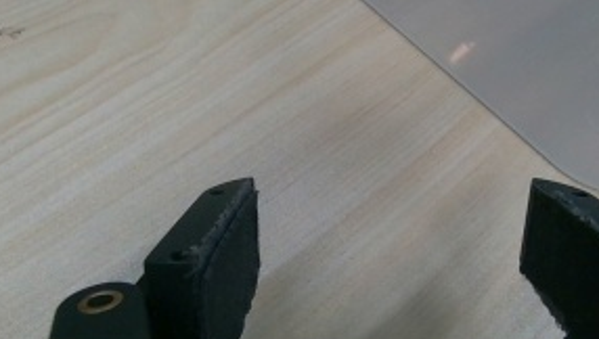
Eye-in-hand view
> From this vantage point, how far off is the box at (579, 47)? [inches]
6.4 inches.
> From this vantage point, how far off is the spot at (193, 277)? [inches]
2.7 inches.
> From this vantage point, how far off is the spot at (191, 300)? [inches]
2.7 inches.
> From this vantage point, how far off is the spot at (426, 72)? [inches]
6.2 inches.
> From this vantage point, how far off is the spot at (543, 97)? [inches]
6.0 inches.
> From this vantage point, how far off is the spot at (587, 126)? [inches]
5.8 inches.
